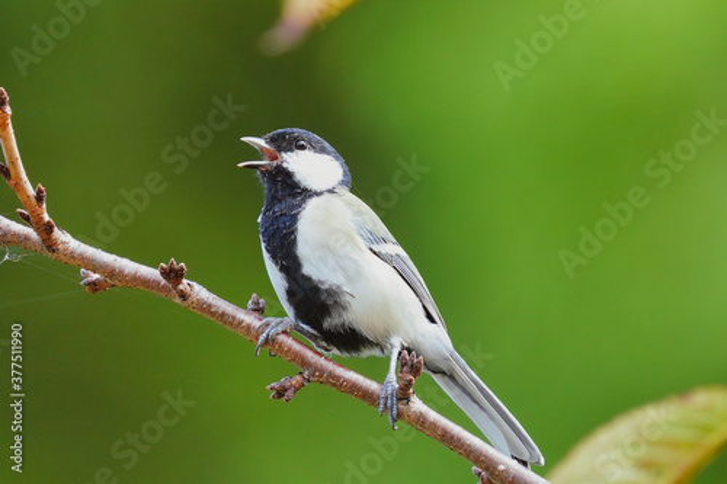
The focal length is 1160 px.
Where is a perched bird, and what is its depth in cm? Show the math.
Position in the image: (358, 282)
Edges: (244, 140), (521, 462)
Span in the image = sqrt((521 - 244)**2 + (462 - 140)**2) = 425 px
Actual span ~ 13.0 cm
Distance = focal length * actual span / span in the image = 1160 * 13.0 / 425 = 35.5 cm
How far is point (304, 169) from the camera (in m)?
0.37
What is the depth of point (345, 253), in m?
0.35
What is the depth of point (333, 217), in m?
0.36
